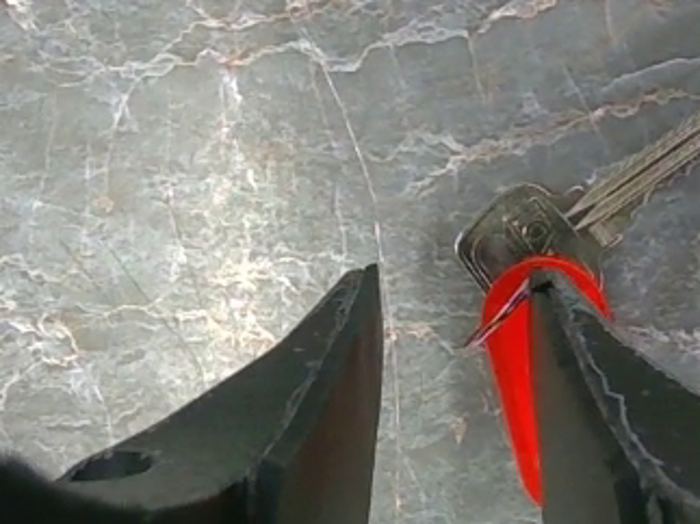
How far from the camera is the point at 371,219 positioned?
0.169m

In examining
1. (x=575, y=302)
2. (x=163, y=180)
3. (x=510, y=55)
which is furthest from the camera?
(x=163, y=180)

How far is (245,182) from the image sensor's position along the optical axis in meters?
0.174

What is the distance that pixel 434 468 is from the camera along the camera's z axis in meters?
0.174

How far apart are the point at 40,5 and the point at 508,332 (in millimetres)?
105

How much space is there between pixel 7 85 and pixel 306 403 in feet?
0.380

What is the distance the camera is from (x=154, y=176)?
17.8cm

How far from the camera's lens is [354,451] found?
0.386ft

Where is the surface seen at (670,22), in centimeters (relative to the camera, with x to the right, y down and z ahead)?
(5.4, -4.0, 14.9)

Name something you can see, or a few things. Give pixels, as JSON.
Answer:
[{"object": "red-headed key", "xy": [521, 377]}]

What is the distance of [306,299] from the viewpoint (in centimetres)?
17.5

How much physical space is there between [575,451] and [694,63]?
0.086 m

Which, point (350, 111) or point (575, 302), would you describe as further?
point (350, 111)

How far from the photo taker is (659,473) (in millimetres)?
72

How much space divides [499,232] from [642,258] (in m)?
0.025

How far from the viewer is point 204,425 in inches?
3.55

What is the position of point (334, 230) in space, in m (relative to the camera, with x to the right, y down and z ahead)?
(-0.002, -0.006, 0.171)

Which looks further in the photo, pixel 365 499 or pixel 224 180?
pixel 224 180
